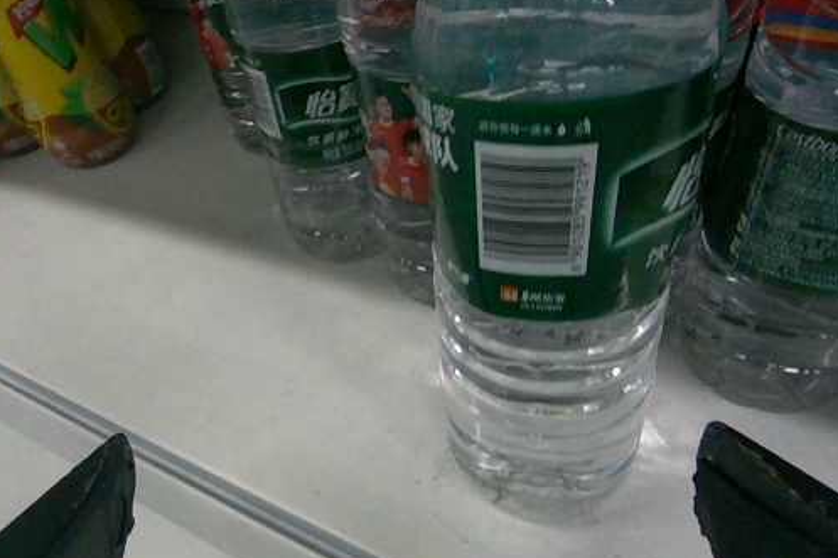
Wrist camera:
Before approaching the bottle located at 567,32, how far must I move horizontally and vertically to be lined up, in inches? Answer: right by 1.1, then up by 2.1
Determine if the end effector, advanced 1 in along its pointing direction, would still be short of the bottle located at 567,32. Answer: Yep
